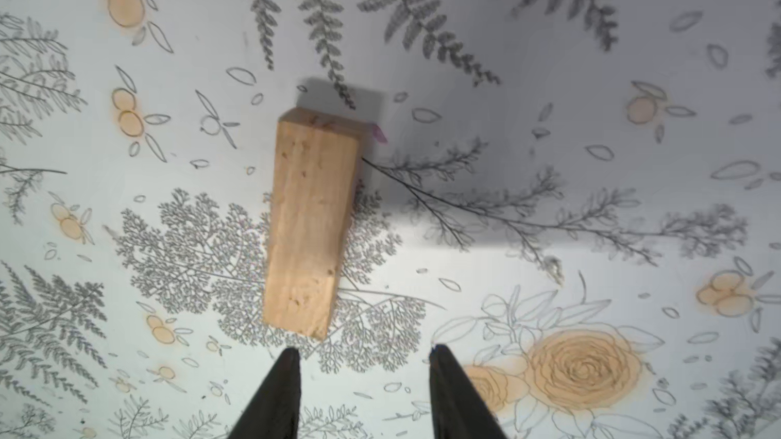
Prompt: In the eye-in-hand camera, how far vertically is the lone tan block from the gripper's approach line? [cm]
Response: A correction of 2.3cm up.

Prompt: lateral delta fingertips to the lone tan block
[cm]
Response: About 1.7cm left, I think.

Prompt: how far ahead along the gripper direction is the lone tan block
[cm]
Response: Looks like 2.8cm.

